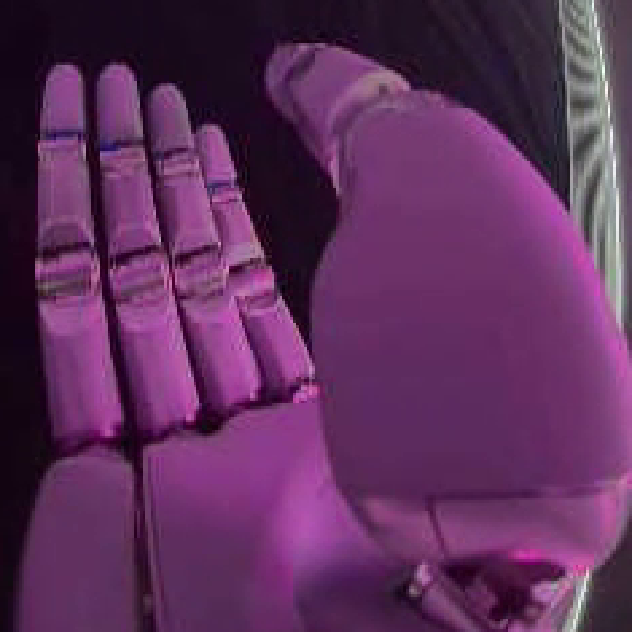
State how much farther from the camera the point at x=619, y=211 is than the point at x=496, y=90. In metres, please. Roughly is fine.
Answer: ~0.3 m
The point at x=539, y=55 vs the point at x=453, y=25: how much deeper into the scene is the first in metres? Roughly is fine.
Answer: ~0.4 m
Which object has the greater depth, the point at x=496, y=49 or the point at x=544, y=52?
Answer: the point at x=544, y=52
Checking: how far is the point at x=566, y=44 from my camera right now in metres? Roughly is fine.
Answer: ~1.5 m
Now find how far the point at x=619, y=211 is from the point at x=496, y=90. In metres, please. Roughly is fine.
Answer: ~0.9 m
